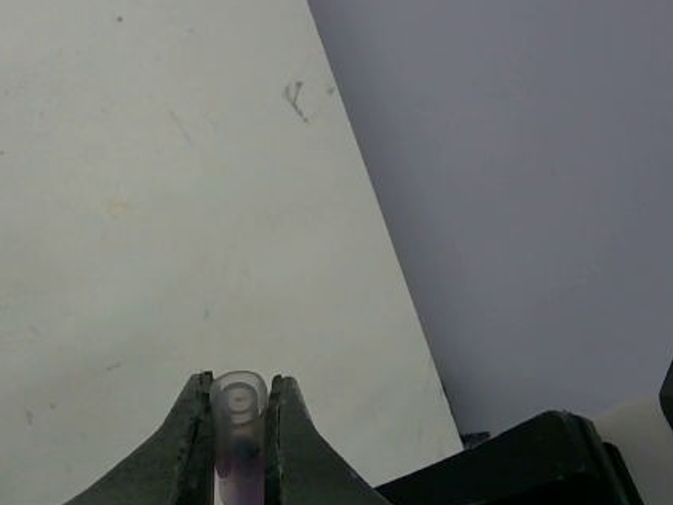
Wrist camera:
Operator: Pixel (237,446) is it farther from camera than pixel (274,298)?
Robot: No.
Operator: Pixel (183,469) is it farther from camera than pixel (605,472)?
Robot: No.
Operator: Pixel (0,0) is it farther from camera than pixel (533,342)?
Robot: No.
